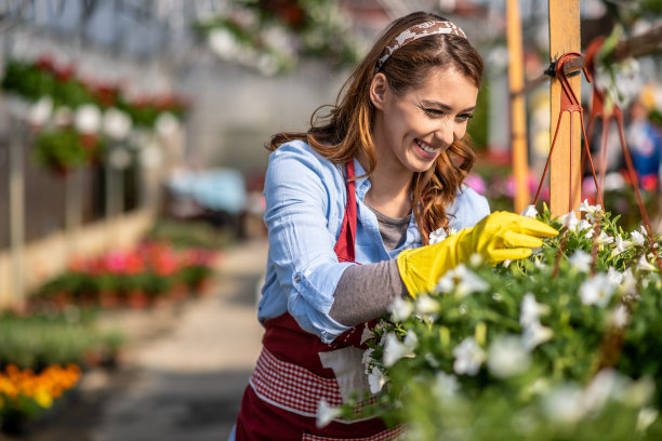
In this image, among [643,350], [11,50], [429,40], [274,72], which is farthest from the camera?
[274,72]

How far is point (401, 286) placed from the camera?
108 centimetres

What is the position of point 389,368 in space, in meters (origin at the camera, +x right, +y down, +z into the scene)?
(0.08, 0.21, 1.04)

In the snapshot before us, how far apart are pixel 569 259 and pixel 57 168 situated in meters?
5.31

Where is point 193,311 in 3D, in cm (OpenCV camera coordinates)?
(-128, 85, 679)

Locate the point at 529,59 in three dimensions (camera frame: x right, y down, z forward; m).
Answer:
(2.89, -2.34, 10.64)

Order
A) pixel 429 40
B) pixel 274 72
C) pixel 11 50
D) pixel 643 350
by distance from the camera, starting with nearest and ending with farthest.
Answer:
1. pixel 643 350
2. pixel 429 40
3. pixel 11 50
4. pixel 274 72

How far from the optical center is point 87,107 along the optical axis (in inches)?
222

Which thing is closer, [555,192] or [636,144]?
[555,192]

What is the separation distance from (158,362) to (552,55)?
429cm

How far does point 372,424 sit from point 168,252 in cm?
645

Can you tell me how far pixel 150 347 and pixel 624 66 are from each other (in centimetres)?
464

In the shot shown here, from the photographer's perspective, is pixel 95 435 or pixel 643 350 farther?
pixel 95 435

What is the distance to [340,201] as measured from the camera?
1.34 metres

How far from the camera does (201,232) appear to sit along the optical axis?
383 inches

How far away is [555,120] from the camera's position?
1.39 meters

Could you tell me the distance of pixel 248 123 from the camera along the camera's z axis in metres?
15.0

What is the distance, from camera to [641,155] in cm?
485

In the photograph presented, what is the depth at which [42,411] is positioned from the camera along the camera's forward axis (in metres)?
3.69

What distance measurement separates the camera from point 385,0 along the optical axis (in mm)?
7785

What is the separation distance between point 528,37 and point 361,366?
6525 mm

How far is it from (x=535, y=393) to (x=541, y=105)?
8365 millimetres
